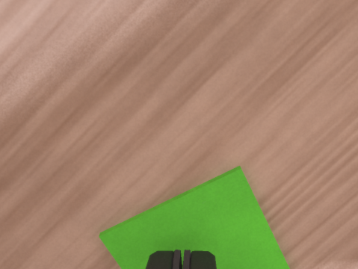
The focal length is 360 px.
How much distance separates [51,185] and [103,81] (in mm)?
33

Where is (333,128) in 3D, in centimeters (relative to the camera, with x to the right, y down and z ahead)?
(4.4, -0.2, 10.1)

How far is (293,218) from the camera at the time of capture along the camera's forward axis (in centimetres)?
11.0

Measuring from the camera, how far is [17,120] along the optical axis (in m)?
0.097

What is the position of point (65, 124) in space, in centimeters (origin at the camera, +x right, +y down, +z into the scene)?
(-2.9, -0.3, 9.8)

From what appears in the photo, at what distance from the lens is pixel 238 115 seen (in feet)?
0.324

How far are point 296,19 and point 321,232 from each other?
66mm

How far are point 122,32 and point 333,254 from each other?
3.73 inches

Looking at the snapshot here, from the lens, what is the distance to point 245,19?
0.298ft

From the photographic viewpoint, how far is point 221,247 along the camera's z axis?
11.0 cm

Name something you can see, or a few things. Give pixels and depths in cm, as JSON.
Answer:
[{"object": "tile", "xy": [212, 227], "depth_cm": 10.8}]

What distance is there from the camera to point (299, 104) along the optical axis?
9.9 centimetres

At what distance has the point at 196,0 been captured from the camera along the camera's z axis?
0.292 feet

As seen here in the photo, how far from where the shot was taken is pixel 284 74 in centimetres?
9.6
